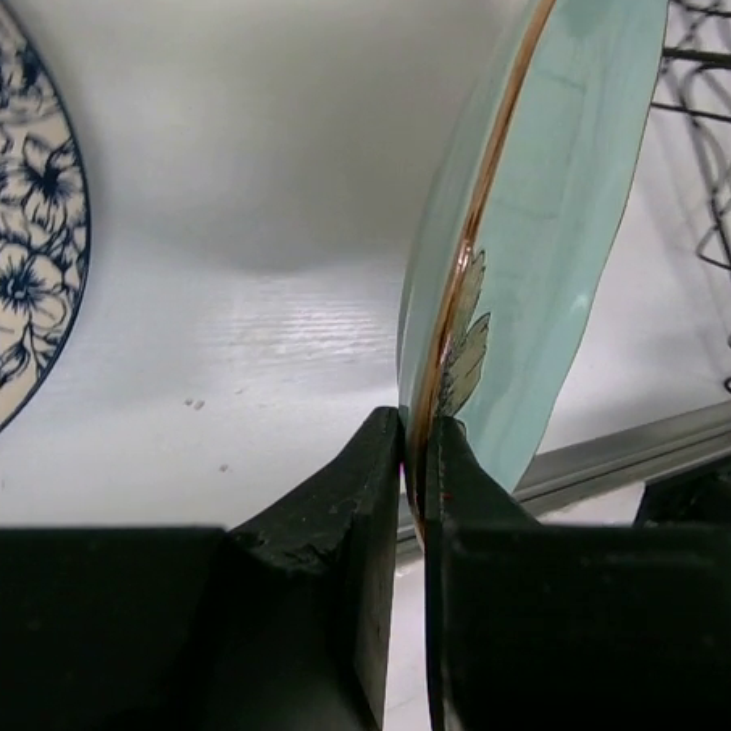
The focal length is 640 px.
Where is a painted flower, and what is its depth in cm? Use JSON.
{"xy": [44, 184], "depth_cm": 20.4}
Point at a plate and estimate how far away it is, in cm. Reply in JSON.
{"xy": [5, 181], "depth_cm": 20.2}
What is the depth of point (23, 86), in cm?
18.9
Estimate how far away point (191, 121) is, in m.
0.238
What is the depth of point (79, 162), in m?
0.201
